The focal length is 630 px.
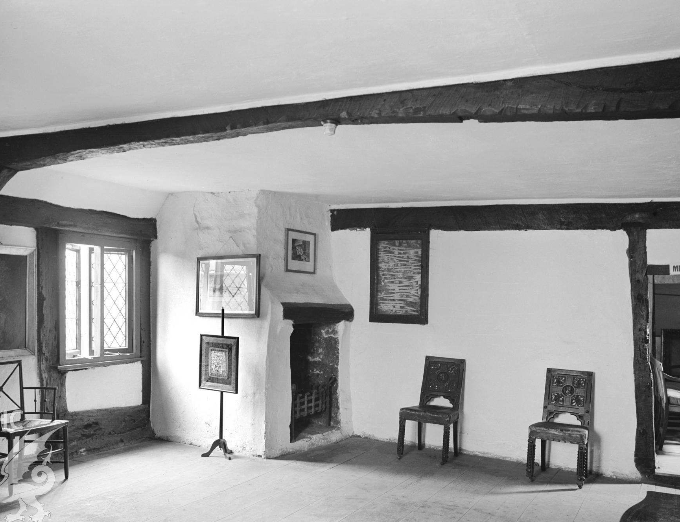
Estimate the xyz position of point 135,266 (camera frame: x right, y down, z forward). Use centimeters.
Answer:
(-193, 5, 593)

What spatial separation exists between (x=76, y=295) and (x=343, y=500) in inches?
112

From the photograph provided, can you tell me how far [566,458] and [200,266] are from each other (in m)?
3.57

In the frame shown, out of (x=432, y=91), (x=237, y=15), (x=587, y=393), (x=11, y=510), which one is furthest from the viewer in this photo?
(x=587, y=393)

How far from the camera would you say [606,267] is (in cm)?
521

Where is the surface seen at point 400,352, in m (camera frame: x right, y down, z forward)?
(0.58, 0.87, 6.04)

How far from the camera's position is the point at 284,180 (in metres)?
5.01

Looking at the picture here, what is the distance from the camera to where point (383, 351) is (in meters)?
6.13

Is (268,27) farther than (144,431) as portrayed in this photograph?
No

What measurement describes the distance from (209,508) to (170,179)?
2.57 metres

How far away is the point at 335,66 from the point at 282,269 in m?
3.47

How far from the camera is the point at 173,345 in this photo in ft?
19.4

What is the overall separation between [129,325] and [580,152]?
4178 millimetres

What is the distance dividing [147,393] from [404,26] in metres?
4.85

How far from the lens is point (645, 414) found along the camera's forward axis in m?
5.00

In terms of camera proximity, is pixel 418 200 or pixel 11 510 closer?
pixel 11 510

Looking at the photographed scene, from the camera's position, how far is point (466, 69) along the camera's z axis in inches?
95.5

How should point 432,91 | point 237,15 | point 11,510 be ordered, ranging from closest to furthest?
point 237,15
point 432,91
point 11,510

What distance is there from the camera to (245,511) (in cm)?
406

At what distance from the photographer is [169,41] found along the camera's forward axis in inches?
87.9

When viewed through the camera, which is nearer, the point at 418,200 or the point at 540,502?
the point at 540,502

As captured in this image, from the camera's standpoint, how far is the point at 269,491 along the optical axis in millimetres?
4485

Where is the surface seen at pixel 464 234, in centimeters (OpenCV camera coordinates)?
(113, -24, 582)
